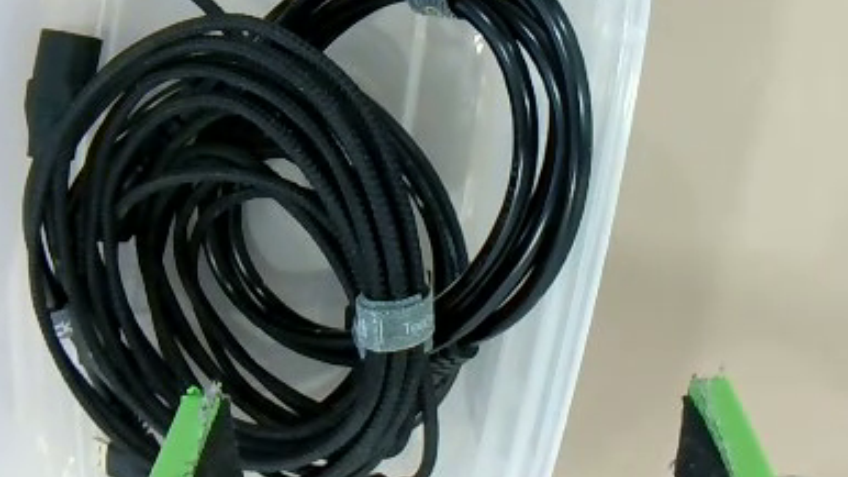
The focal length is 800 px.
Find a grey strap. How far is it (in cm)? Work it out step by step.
Position in the image: (389, 326)
Edges: (352, 326), (433, 321)
Size in the image = √((433 − 352)² + (326 − 321)²) = 81 px
Physical size ≈ 2.1 cm
Distance from the camera = focal length × physical size ÷ size in the image = 800 × 2.1 ÷ 81 = 20.7 cm
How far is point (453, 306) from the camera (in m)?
0.208
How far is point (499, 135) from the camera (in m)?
0.284
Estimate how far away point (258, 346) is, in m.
0.287
